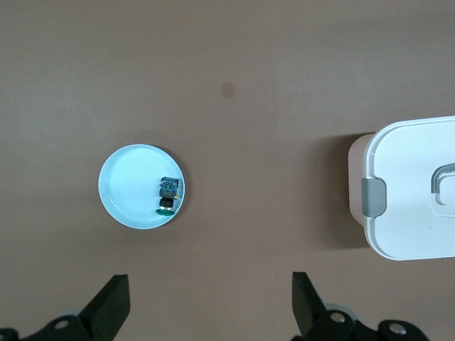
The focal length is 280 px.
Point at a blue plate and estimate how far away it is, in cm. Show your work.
Location: (128, 188)
Edges: (98, 186), (184, 186)
Size in the image = 184 - 98 = 86 px
Actual size: about 18.4 cm
Depth = focal length * actual size / size in the image = 280 * 18.4 / 86 = 59.9 cm
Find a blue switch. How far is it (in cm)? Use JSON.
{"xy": [168, 194], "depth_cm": 57.6}
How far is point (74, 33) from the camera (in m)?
0.56
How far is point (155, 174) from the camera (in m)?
0.60
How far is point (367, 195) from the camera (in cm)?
44.9
